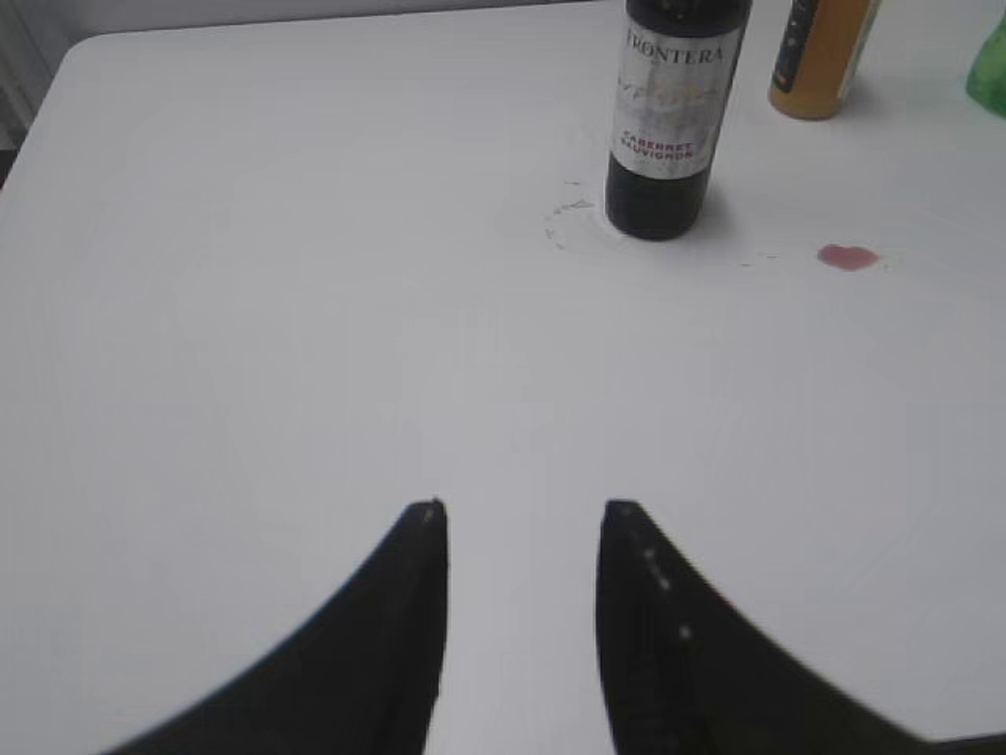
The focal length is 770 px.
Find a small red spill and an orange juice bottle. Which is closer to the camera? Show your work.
Small red spill: at (849, 257), depth ≈ 44.7 cm
Orange juice bottle: at (821, 60), depth ≈ 49.8 cm
Compare the depths: 44.7 < 49.8
Closer to the camera: small red spill
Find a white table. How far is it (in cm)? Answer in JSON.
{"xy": [283, 315], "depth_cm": 42.5}
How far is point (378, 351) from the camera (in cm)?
40.8
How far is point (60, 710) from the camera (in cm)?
29.9
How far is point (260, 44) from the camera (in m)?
0.601
